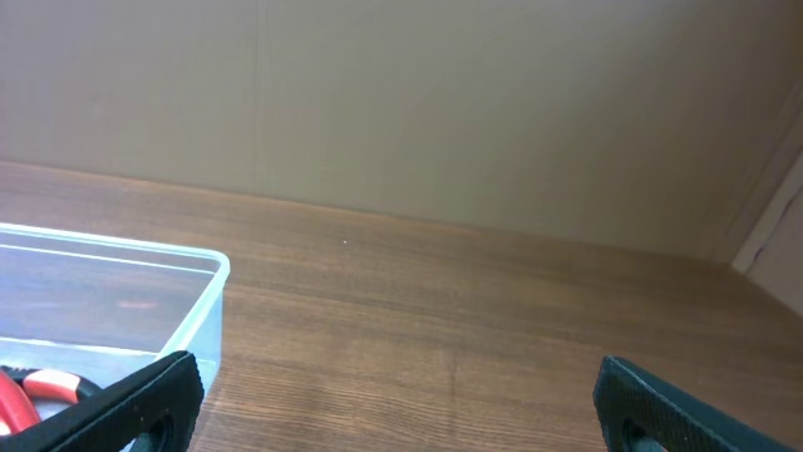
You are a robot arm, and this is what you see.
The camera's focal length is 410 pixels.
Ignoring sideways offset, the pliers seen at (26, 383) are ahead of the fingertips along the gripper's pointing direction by 12.7 cm.
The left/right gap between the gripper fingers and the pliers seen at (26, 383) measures 24.8 cm to the left.
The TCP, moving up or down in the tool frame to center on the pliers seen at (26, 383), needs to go 13.7 cm down.
